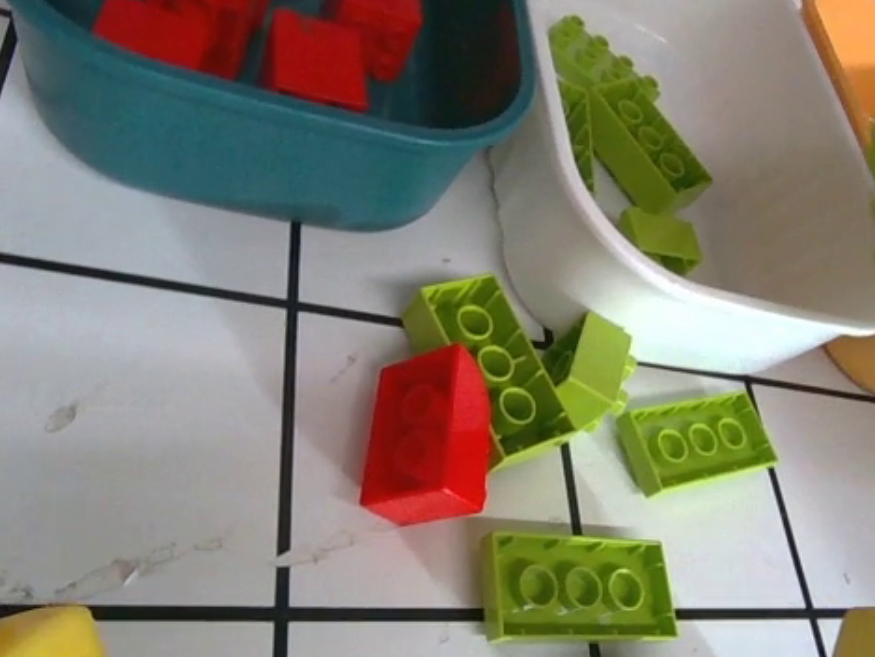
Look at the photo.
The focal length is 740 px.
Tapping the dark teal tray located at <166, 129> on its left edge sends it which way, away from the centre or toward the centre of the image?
toward the centre
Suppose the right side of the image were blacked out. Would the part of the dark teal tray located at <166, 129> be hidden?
no
